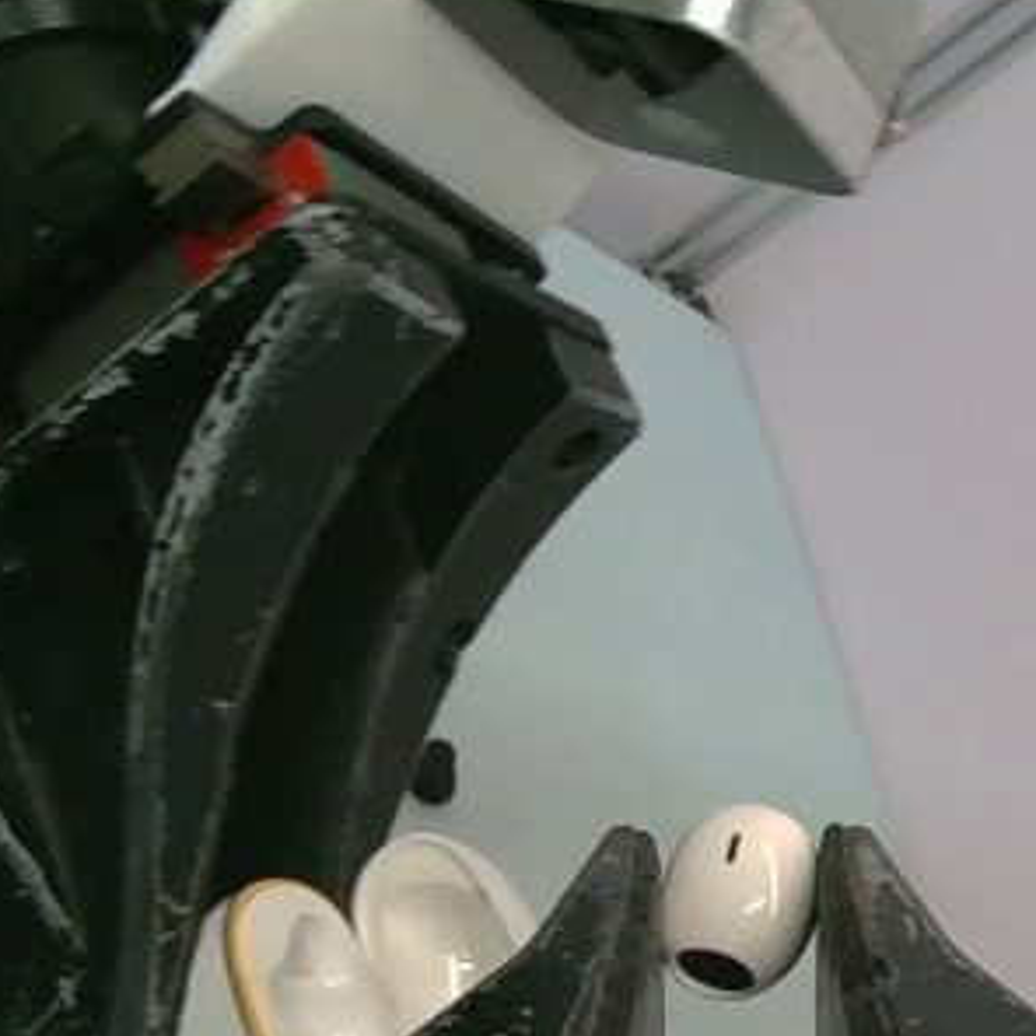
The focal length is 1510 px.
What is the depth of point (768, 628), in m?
0.84
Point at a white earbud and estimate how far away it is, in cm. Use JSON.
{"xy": [736, 890], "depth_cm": 13.6}
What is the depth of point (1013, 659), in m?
0.84
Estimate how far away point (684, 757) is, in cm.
70.7
